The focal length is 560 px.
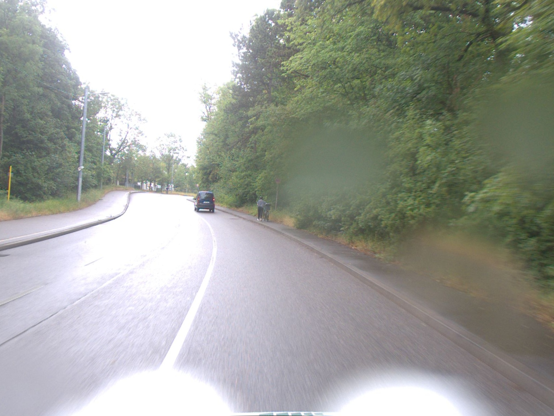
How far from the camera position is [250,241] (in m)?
21.5

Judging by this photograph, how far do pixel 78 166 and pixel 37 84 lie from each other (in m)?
12.0

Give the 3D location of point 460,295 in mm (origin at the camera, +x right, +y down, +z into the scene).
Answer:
(2873, 1302, 8788)

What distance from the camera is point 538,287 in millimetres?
8215

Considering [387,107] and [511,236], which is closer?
[511,236]

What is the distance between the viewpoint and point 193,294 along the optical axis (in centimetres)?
953

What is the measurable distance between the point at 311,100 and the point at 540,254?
16635 millimetres

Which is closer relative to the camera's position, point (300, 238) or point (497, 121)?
point (497, 121)

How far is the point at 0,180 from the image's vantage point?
36722 mm

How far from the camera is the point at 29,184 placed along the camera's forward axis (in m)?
37.4

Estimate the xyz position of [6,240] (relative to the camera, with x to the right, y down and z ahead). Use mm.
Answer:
(-8282, 931, 17107)

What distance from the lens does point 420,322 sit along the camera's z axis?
24.4ft

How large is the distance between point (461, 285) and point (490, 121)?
4.90 m

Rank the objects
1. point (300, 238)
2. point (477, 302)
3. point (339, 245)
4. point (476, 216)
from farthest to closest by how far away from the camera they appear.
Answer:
point (300, 238) → point (339, 245) → point (476, 216) → point (477, 302)

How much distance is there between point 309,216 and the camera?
1081 inches

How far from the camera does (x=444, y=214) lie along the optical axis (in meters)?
12.6

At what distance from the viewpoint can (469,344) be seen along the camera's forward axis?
620cm

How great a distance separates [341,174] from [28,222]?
13.8 m

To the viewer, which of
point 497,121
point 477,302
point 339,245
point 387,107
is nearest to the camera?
point 477,302

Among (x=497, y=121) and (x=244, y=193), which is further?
(x=244, y=193)

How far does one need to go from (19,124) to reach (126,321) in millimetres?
38124

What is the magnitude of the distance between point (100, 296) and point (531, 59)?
7175mm

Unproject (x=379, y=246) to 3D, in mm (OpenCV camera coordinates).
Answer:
(3091, 1107, 16874)
